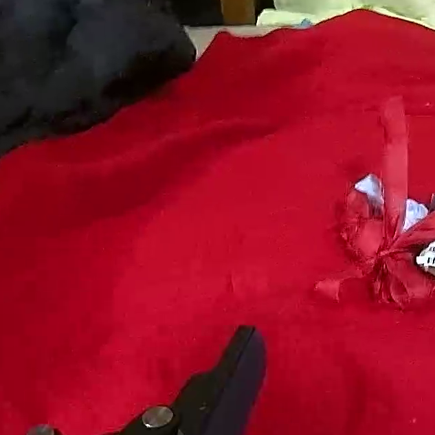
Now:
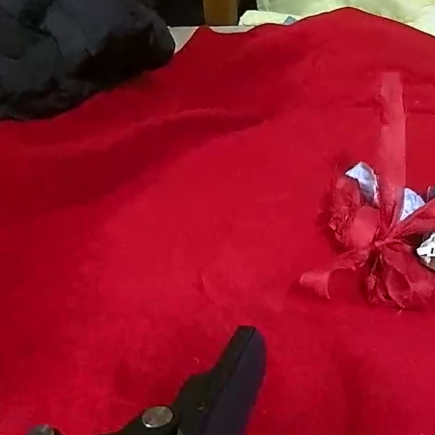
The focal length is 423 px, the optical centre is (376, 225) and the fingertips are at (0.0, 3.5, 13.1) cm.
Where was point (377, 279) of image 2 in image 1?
[382, 285]
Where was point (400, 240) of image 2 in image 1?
[402, 249]
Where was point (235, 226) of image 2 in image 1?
[248, 236]
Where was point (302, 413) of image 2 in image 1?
[309, 411]
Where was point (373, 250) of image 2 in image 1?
[378, 259]
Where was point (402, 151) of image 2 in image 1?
[404, 169]
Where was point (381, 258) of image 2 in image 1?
[384, 266]
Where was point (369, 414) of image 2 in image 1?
[370, 412]
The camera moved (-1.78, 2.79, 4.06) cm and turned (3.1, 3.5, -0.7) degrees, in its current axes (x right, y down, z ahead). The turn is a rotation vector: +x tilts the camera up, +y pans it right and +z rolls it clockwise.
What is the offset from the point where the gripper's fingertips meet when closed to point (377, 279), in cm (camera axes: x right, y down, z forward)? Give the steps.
Same point in image 1: (382, 285)
Lens distortion: small
Without the rotation = (382, 285) rotated by (-3.1, -3.5, 0.7) degrees = (355, 309)
Disparity in y = 309 - 279 = 30 px
Pixels from centre = 309 - 225 = 84 px
Depth = (focal length · move down - pixels from centre · move ahead) / disparity = (423 · 2.79 - 84 · 4.06) / 30 = (1180.17 - 341.04) / 30 = 839.13 / 30 = 28.0 cm
Right of the camera = (x - centre x) · depth / focal length = (377 - 376) · 28.0 / 423 = 0.1 cm
Down from the camera = (y - centre y) · depth / focal length = (279 - 225) · 28.0 / 423 = 3.6 cm
Offset = (right, down, depth) - fingertips = (0.1, 3.6, 28.0) - (0.0, 3.5, 13.1) = (0.1, 0.1, 14.9) cm
Between the fingers? no
